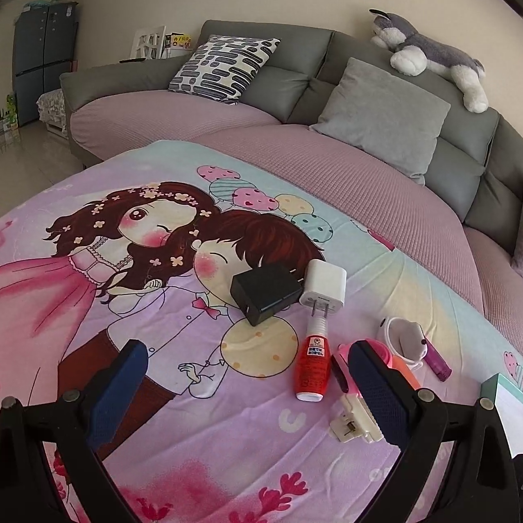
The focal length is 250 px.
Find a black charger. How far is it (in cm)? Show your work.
Location: (264, 290)
Opposite edges: (237, 305), (291, 273)
Size in pixels = sqrt((291 - 237)^2 + (305 - 273)^2) = 63 px
True size ≈ 5.6 cm
Depth = focal length * true size / size in pixels = 250 * 5.6 / 63 = 22.2 cm
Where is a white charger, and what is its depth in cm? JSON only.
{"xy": [325, 279], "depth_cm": 23.3}
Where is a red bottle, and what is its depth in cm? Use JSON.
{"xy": [314, 359], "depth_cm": 18.5}
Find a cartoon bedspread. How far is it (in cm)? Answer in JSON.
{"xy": [134, 248], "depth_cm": 24.3}
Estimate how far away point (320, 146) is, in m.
0.59
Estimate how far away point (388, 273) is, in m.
0.29
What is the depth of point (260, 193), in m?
0.35
